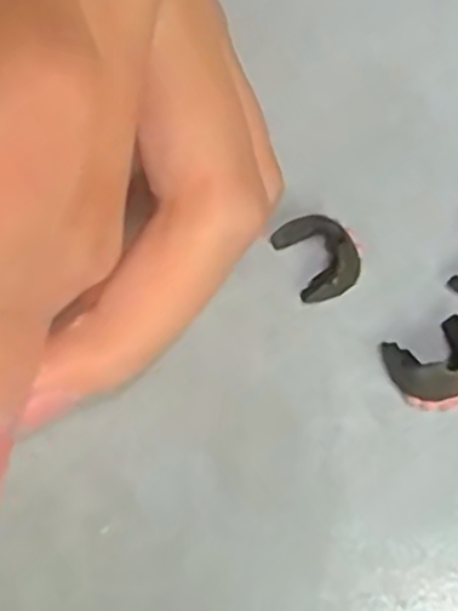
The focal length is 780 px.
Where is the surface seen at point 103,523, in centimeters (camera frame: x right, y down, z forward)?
(-1.9, 3.3, 12.6)

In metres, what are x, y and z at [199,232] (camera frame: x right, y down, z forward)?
(-0.004, -0.010, 0.107)

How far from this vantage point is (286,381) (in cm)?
13.4

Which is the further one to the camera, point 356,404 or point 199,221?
point 356,404

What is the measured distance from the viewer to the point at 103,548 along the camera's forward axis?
125 mm

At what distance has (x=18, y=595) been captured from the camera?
12.2cm

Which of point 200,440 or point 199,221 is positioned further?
point 200,440

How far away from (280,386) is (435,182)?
51 mm

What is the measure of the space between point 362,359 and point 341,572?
0.109 feet

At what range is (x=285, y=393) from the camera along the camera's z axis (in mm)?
134

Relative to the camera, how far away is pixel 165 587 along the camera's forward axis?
123mm

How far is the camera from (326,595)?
0.123 metres

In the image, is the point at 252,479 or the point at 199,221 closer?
the point at 199,221

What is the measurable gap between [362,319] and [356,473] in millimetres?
26

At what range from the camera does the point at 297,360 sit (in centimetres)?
13.6

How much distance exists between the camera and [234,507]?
0.417 feet

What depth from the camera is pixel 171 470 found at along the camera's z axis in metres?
0.129

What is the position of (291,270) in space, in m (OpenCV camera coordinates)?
(0.011, -0.007, 0.143)

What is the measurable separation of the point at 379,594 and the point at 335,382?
0.105 feet
